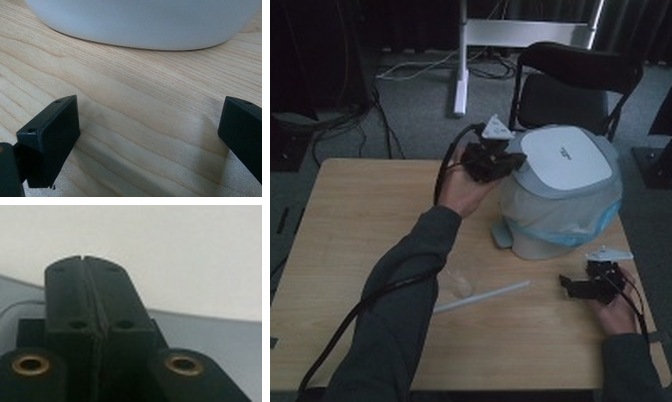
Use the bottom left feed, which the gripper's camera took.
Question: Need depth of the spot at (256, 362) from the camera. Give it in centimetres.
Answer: approximately 9.8 cm

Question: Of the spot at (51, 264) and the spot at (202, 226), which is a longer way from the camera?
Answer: the spot at (202, 226)

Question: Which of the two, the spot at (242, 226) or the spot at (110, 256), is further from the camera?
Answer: the spot at (242, 226)

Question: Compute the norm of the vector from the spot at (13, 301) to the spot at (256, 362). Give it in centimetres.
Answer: approximately 5.6 cm

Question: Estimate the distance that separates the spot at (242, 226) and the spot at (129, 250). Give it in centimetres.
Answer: approximately 3.8 cm

